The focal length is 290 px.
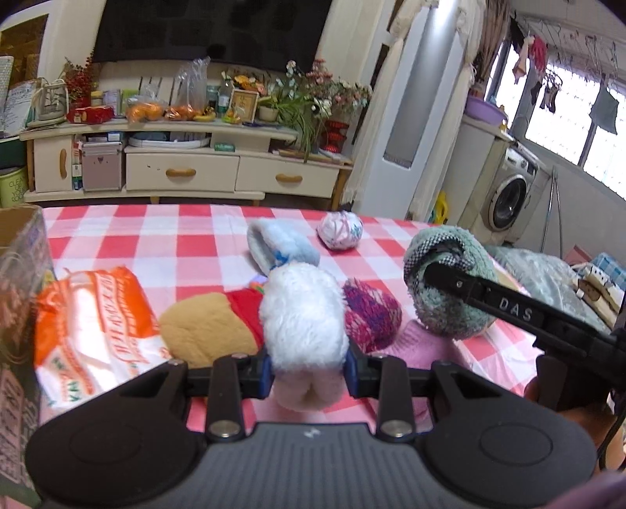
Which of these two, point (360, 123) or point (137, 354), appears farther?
point (360, 123)

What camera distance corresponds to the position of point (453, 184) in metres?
1.716

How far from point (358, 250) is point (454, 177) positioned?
1650 millimetres

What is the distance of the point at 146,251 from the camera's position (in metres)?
0.308

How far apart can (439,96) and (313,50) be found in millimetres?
672

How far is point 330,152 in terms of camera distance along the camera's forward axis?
4.769ft

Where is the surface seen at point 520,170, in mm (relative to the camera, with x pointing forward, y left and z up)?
(1460, -1364, 688)

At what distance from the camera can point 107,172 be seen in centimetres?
96.6

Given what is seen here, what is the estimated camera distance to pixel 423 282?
193 millimetres

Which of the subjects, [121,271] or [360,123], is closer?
[121,271]

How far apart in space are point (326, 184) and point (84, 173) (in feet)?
3.831

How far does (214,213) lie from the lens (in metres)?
0.421

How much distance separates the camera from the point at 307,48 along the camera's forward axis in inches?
45.15

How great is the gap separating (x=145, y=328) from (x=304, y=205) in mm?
1410

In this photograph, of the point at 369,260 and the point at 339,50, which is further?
the point at 339,50

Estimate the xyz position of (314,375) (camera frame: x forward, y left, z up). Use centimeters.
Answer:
(11.4, -0.1, -4.1)

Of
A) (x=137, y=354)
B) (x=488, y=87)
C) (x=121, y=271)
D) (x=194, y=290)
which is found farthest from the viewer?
(x=488, y=87)

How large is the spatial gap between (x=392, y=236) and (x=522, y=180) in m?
1.681

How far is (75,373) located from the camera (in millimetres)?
111

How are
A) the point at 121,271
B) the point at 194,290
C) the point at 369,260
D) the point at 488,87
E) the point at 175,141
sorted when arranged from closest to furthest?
the point at 121,271
the point at 194,290
the point at 369,260
the point at 175,141
the point at 488,87

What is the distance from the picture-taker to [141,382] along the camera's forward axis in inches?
3.01

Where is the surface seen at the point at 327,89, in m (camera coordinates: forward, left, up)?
(1.290, -0.082, 0.962)

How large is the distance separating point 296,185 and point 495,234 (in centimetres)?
142.1
